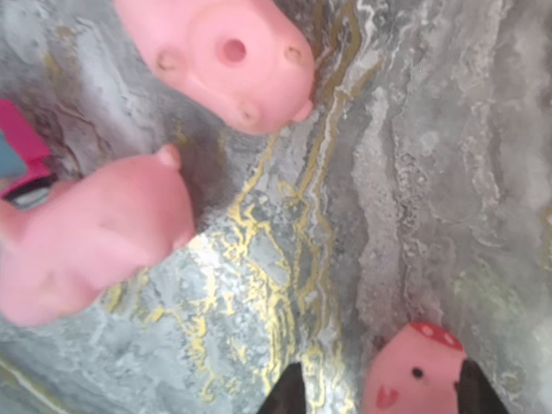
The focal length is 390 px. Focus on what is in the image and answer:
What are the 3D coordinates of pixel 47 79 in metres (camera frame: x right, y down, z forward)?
(-0.063, -0.035, 0.131)

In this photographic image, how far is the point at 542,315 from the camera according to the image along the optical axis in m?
0.112

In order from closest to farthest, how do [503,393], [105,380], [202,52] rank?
[202,52]
[503,393]
[105,380]

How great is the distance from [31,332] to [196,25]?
0.345 feet

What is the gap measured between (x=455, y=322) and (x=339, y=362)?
0.038 meters

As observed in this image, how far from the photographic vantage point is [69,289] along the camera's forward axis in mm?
105

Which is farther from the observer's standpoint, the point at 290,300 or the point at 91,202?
the point at 290,300

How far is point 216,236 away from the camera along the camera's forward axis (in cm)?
12.9

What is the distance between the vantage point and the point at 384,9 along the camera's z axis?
107 mm

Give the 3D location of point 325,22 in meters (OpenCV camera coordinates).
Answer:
(0.015, -0.050, 0.111)

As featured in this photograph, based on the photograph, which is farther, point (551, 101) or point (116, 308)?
point (116, 308)

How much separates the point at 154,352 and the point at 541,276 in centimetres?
12.2

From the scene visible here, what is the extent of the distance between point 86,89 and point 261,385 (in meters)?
0.098

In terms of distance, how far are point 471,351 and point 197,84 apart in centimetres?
10.7

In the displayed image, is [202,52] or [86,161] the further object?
[86,161]

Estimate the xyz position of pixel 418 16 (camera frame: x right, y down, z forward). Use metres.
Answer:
(0.041, -0.052, 0.105)

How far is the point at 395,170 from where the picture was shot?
11.4 centimetres

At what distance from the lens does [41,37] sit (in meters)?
0.129

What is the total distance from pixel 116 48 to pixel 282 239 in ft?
0.231

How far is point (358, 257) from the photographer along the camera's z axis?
12.1 cm

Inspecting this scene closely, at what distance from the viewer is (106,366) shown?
14.3 cm

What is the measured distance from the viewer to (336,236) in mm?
121

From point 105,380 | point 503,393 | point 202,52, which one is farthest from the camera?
point 105,380
